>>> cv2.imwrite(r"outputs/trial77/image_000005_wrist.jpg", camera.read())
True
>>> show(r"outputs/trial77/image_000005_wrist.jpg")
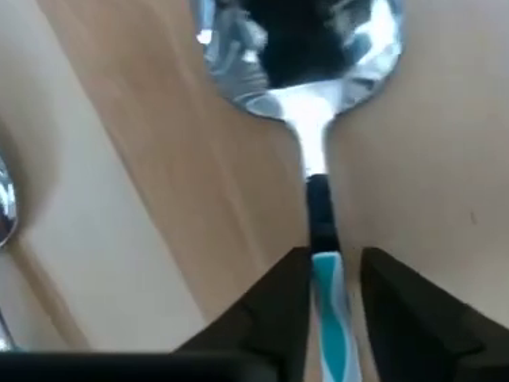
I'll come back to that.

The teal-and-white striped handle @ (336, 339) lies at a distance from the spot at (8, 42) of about 9.7 cm.
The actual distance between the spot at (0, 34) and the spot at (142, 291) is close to 6.8 cm.
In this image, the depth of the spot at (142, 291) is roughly 11.5 cm.
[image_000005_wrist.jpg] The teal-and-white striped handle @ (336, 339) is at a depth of 9.2 cm.
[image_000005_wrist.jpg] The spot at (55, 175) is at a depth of 11.0 cm.
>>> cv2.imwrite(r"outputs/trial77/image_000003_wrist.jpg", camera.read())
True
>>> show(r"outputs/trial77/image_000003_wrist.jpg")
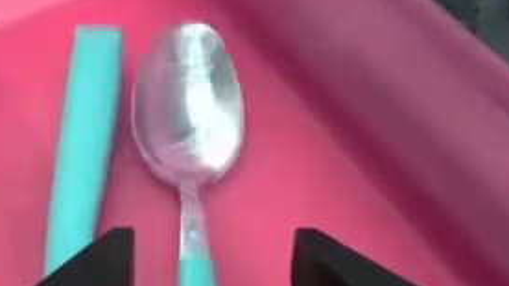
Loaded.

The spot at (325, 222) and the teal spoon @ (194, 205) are 4.4 cm apart.
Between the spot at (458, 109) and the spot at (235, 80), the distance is 7.3 cm.
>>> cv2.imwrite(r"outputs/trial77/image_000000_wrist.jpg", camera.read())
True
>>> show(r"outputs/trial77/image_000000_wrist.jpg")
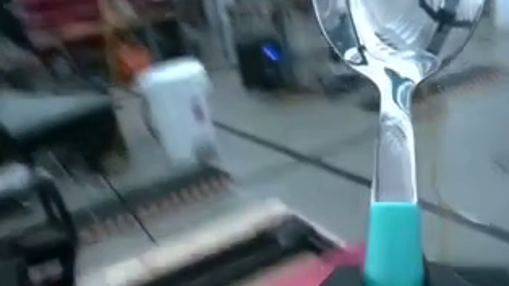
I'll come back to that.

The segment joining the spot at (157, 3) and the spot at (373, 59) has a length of 535.2 cm.
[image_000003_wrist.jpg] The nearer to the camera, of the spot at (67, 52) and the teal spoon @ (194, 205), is the teal spoon @ (194, 205).
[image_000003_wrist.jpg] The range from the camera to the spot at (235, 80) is 21.4 cm.
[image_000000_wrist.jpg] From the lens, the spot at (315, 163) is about 335.3 cm away.
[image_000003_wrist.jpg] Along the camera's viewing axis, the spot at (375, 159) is 21.1 cm out.
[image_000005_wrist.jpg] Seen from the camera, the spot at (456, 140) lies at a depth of 8.9 cm.
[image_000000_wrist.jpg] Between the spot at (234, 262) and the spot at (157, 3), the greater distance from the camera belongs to the spot at (157, 3).
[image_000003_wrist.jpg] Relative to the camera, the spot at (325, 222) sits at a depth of 20.2 cm.
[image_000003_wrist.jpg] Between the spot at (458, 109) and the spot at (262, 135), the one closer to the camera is the spot at (458, 109).
